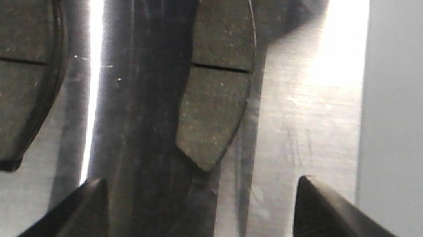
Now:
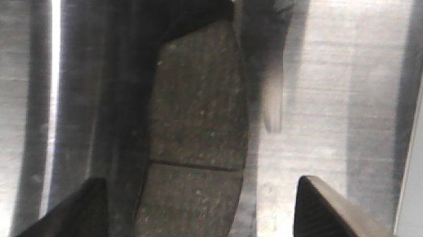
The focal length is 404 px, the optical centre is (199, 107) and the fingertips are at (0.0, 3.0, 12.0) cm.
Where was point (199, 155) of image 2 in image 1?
[223, 58]
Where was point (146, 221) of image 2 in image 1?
[187, 103]
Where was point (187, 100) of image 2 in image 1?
[216, 24]
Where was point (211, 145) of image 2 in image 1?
[231, 52]
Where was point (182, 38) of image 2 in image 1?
out of view
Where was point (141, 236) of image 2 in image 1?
[183, 114]
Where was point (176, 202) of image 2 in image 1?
[207, 90]
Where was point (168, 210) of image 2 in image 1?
[202, 96]
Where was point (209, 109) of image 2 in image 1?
[230, 30]
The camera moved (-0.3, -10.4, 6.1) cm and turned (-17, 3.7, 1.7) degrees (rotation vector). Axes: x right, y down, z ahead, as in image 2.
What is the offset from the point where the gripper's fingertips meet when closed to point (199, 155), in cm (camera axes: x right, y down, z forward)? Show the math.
In image 1: (223, 58)
Lens distortion: small
Without the rotation = (223, 58) rotated by (17, -3.7, -1.7) degrees = (194, -72)
Disparity in y = -72 - 155 = -227 px
Pixels from centre = -72 - 107 = -179 px
Depth = (focal length · move down - pixels from centre · move ahead) / disparity = (404 · (-10.4) - (-179) · 6.1) / (-227) = (-4201.6 - (-1091.9)) / (-227) = -3109.7 / (-227) = 13.7 cm
Right of the camera = (x - centre x) · depth / focal length = (199 - 199) · 13.7 / 404 = 0.0 cm
Down from the camera = (y - centre y) · depth / focal length = (155 - 107) · 13.7 / 404 = 1.6 cm
Offset = (right, down, depth) - fingertips = (0.0, 1.6, 13.7) - (0.0, 3.0, 12.0) = (0.0, -1.4, 1.7) cm
Between the fingers? no
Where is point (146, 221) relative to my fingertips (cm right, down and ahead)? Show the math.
In image 1: (187, 103)
Lens distortion: small
Without the rotation = (187, 103) rotated by (17, -3.7, -1.7) degrees = (157, -20)
Disparity in y = -20 - 221 = -241 px
Pixels from centre = -20 - 107 = -127 px
Depth = (focal length · move down - pixels from centre · move ahead) / disparity = (404 · (-10.4) - (-127) · 6.1) / (-241) = (-4201.6 - (-774.7)) / (-241) = -3426.9 / (-241) = 14.2 cm
Right of the camera = (x - centre x) · depth / focal length = (146 - 199) · 14.2 / 404 = -1.9 cm
Down from the camera = (y - centre y) · depth / focal length = (221 - 107) · 14.2 / 404 = 4.0 cm
Offset = (right, down, depth) - fingertips = (-1.9, 4.0, 14.2) - (0.0, 3.0, 12.0) = (-1.9, 1.0, 2.2) cm
Between the fingers? no
